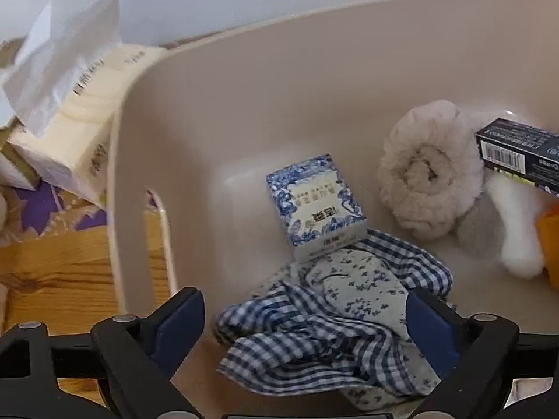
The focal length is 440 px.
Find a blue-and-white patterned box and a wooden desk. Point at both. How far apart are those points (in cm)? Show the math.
Blue-and-white patterned box: at (317, 207), depth ≈ 27.0 cm
Wooden desk: at (40, 265), depth ≈ 28.8 cm
Difference across the image ≈ 21.9 cm
Depth difference = 28.8 - 27.0 = 1.8 cm
Straight-line distance = √(difference across the image² + depth difference²) = √(21.9² + 1.8²) = 22.0 cm
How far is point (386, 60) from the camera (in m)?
0.257
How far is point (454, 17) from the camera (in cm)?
23.1
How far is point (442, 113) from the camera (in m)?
0.253
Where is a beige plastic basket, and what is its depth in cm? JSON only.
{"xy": [250, 55], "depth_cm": 23.3}
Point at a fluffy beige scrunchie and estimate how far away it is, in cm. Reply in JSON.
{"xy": [428, 178], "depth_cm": 26.1}
